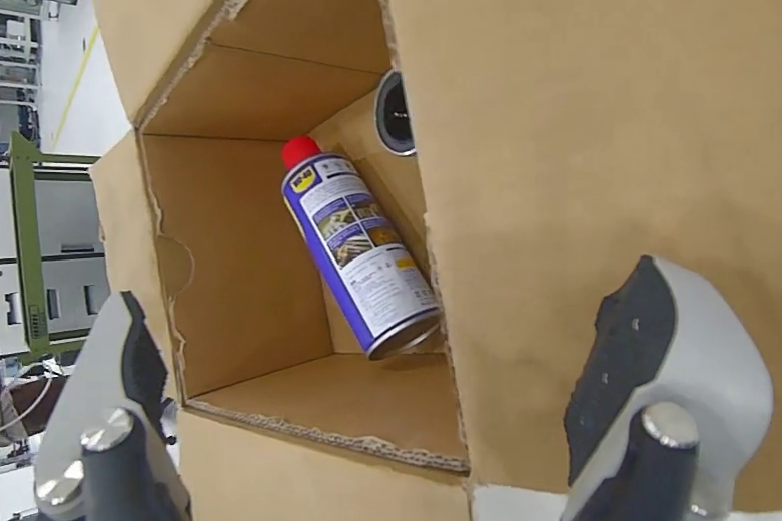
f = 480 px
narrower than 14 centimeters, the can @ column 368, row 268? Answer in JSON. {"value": true}
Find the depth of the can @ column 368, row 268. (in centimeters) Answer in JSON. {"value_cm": 33.9}
